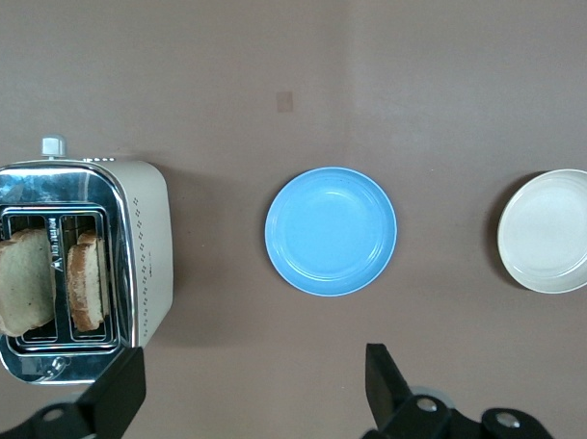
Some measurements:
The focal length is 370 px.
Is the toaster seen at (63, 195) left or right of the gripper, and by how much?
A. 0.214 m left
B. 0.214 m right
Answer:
A
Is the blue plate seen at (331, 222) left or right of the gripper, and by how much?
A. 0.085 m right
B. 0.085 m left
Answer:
A
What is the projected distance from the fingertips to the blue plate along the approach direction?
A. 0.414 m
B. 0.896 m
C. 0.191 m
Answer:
A
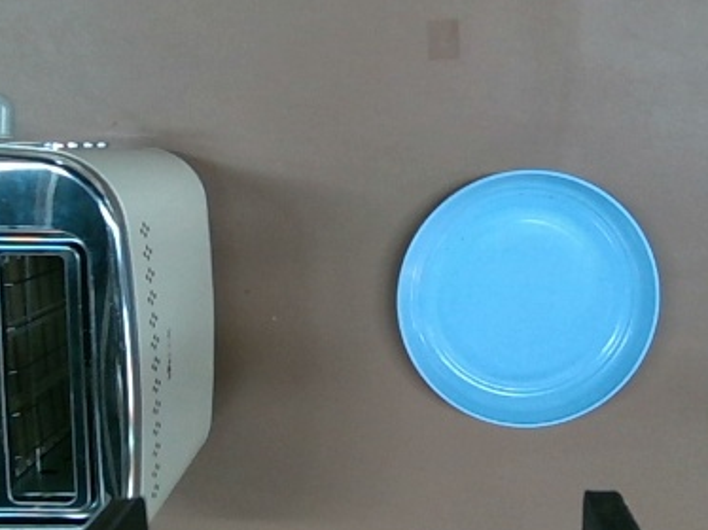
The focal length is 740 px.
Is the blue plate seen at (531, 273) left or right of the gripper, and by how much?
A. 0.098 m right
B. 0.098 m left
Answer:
A
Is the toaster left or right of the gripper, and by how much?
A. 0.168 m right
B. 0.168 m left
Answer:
B
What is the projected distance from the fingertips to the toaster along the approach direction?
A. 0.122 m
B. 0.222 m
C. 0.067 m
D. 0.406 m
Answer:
B
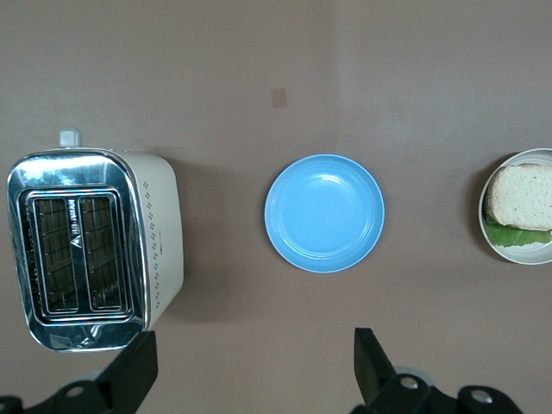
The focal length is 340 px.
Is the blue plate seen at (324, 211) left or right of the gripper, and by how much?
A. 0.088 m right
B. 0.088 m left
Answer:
A
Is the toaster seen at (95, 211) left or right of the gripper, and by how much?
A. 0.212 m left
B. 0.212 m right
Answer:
A
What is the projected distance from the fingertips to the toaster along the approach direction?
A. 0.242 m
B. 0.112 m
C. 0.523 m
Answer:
A
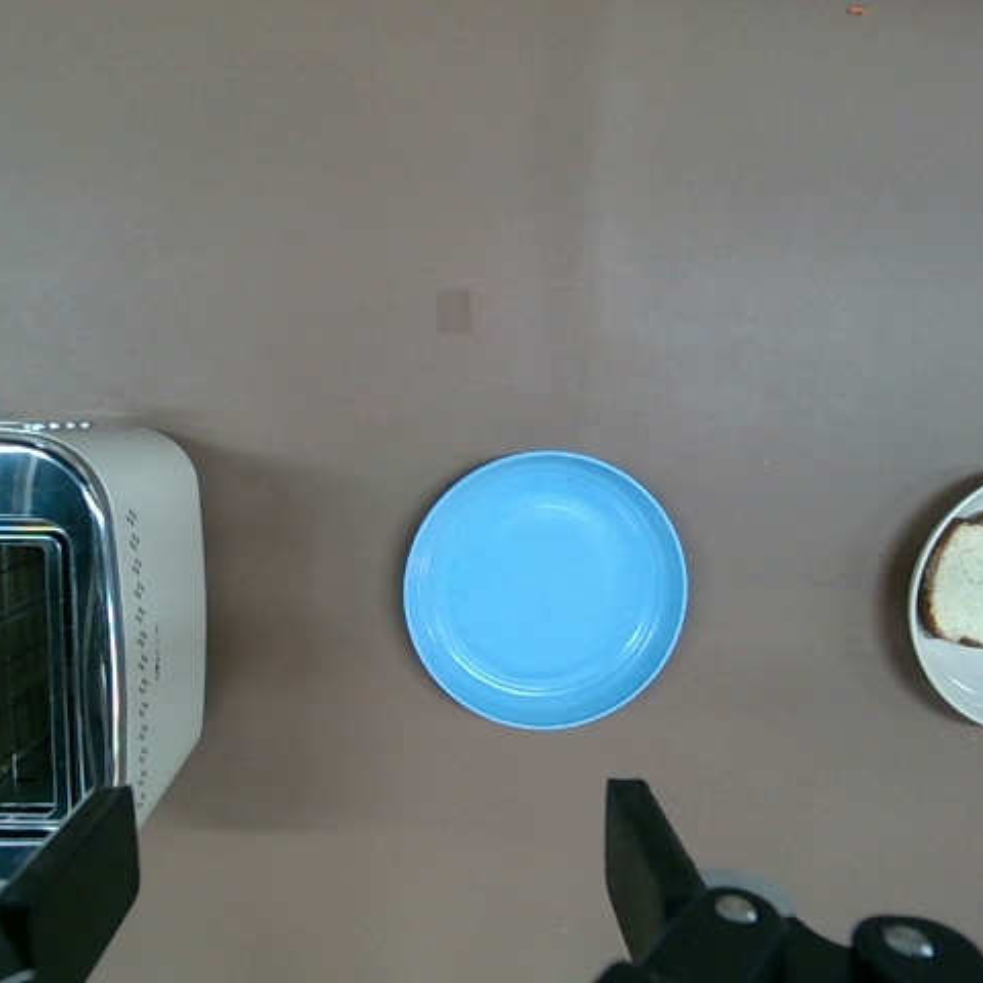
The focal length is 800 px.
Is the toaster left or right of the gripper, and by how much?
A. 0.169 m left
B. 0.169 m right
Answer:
A
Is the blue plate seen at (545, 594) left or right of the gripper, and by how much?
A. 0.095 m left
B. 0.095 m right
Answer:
B
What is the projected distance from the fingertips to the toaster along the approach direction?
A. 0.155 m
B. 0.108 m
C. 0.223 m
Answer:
C
